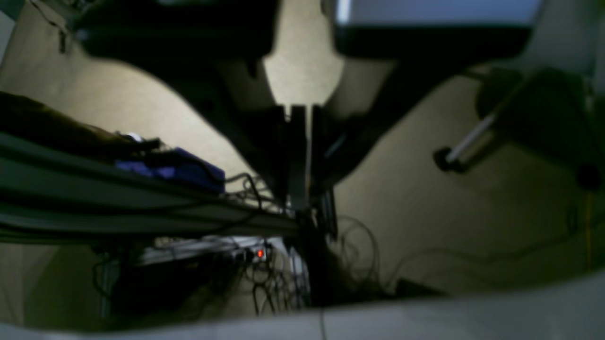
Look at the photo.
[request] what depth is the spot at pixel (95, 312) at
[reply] It's roughly 107.2 cm from the lens.
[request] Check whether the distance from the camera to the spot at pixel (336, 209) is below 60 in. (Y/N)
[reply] Y
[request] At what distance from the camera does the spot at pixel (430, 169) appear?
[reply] 90.4 cm, roughly.
